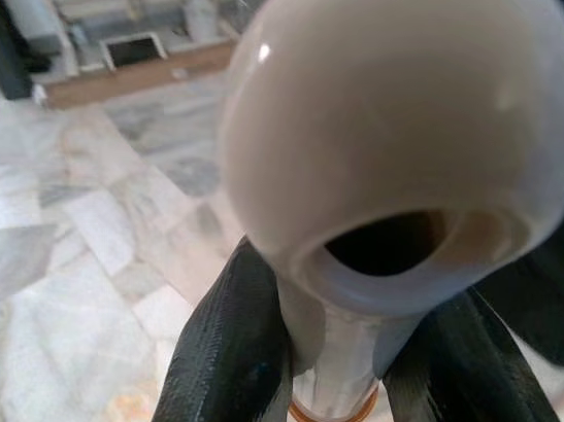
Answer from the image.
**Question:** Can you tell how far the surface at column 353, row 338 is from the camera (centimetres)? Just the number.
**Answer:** 6.0

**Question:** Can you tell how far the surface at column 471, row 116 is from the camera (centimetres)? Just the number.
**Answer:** 4.5

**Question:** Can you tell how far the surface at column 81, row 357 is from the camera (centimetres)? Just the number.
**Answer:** 92.4

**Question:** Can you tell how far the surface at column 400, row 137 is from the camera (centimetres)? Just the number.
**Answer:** 4.6

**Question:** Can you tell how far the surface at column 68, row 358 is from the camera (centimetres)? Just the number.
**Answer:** 92.4

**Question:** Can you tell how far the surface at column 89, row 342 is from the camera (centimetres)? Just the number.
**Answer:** 94.8

